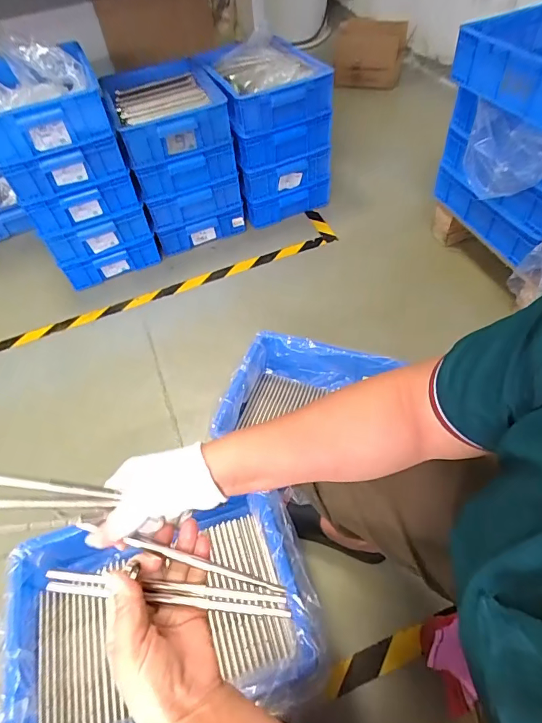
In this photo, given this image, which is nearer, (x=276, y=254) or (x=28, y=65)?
(x=28, y=65)

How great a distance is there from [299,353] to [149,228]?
601mm

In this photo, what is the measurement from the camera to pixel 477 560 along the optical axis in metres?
0.287

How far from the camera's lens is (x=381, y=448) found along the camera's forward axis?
0.390m

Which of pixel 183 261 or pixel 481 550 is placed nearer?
pixel 481 550

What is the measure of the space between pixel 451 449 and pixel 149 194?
106.6 cm

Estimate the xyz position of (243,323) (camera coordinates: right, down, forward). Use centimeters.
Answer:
(-8.4, -11.7, 129.2)

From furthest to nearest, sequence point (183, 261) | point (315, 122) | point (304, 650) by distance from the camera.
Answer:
point (183, 261) > point (315, 122) > point (304, 650)

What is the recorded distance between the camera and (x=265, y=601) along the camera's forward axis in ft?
1.172

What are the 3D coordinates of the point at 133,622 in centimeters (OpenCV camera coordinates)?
(-10.1, 19.2, 30.8)

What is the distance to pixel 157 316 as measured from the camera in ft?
4.113

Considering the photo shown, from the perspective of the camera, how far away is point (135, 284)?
4.350 feet

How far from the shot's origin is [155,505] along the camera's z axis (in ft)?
1.225

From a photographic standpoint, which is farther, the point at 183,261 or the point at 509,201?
the point at 183,261

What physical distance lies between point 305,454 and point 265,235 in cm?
115.7

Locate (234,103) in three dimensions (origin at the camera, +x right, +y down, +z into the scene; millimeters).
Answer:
(-90, -646, 1051)

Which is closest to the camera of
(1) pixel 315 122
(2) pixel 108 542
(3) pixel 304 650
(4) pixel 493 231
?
(2) pixel 108 542

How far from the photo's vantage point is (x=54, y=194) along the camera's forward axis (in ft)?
3.446

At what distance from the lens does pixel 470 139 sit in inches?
39.17

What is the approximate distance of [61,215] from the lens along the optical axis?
3.601 feet

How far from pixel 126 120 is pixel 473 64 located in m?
0.859

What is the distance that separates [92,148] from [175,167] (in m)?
0.210

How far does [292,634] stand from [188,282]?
37.98 inches
